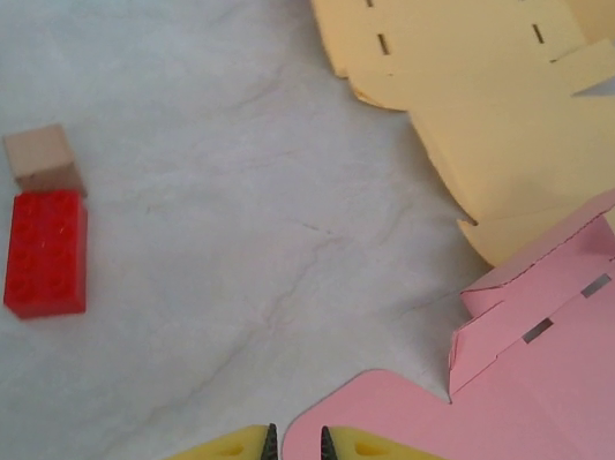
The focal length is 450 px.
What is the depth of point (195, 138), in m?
0.291
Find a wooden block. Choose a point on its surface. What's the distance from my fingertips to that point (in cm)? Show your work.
Where the fingertips would meet: pixel (299, 449), depth ≈ 9.3 cm
Wooden block: pixel (39, 152), depth ≈ 23.4 cm
Forward = object depth - fingertip depth = 23.4 - 9.3 = 14.1 cm
Right of the fingertips ≈ -13.4 cm
Down from the fingertips ≈ -10.1 cm
Total distance = √(forward² + right² + down²) = √(14.1² + (-13.4)² + (-10.1)²) = 21.9 cm
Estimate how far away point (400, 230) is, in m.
0.279
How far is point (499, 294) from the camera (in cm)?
22.8
